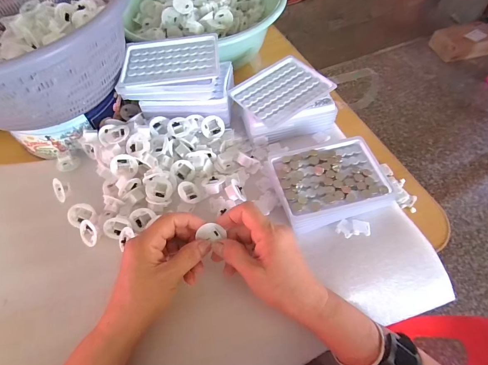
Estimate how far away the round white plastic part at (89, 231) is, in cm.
34.8
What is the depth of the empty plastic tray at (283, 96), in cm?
41.2
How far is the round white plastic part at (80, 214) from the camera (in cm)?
35.9
